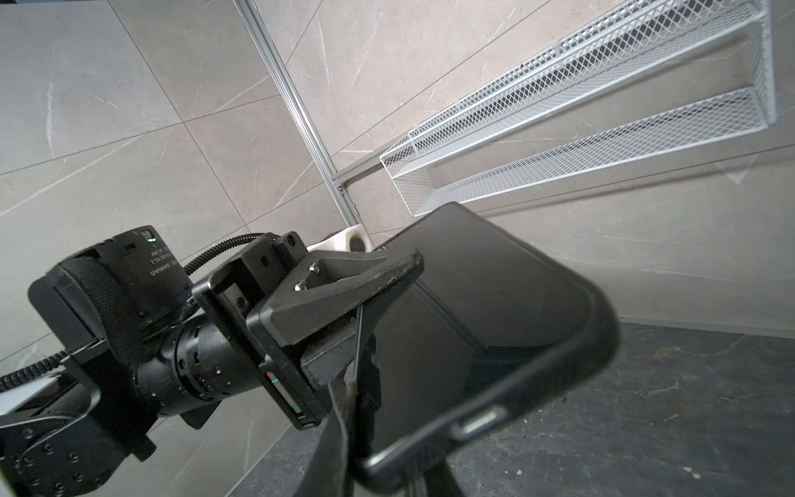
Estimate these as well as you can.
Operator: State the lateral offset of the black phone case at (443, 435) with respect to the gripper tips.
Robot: Right: 1.6cm
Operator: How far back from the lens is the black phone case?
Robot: Around 6.6cm
